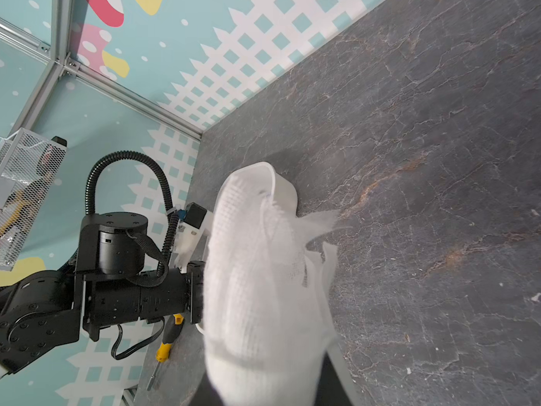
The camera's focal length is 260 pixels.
**How far is the point at (191, 200) from where the picture was taken (cm)? A rough figure will do.**
76 centimeters

**How far into the scene is the point at (207, 118), counting from the camera (cm)? A rough figure will do.**
85 centimeters

**What's the camera-distance offset of the point at (164, 166) beyond the point at (50, 142) (cm)? A rough figure will do.**
31 centimeters

**nearer the camera? the point at (332, 1) or the point at (399, 394)**
The point at (399, 394)

**Find out if the point at (421, 190) is farther than 20 centimeters from the camera**
Yes

